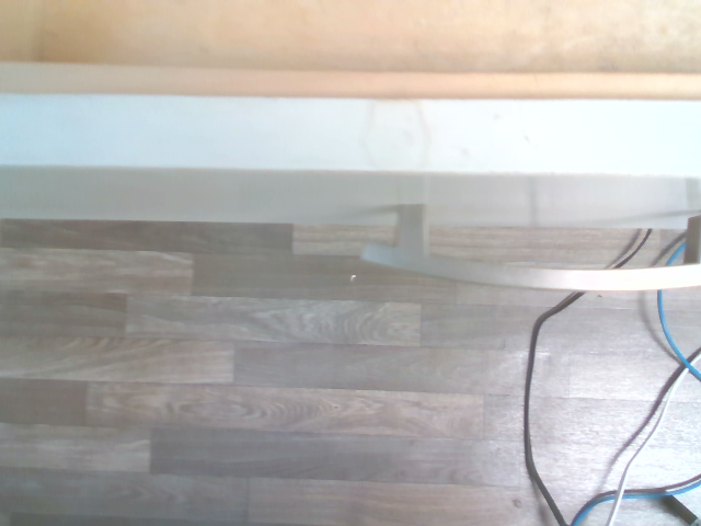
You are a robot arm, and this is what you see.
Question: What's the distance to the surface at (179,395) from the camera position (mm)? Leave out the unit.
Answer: 1003

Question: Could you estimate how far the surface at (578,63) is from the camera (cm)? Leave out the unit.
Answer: 28.2

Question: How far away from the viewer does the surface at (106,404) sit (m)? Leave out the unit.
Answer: 1.008

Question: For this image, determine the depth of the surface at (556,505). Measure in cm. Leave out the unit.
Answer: 96.4

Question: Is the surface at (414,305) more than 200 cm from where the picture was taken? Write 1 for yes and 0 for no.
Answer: 0

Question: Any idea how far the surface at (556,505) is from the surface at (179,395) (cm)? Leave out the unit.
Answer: 57.6

